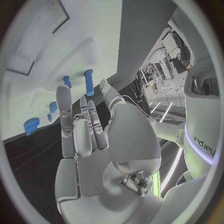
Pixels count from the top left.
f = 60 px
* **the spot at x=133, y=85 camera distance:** 67.2 cm.
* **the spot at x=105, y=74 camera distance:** 19.1 cm.
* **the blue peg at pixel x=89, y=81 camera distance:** 11.8 cm.
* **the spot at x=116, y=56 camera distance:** 13.3 cm.
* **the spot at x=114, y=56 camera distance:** 13.3 cm.
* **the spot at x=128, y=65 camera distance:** 21.3 cm.
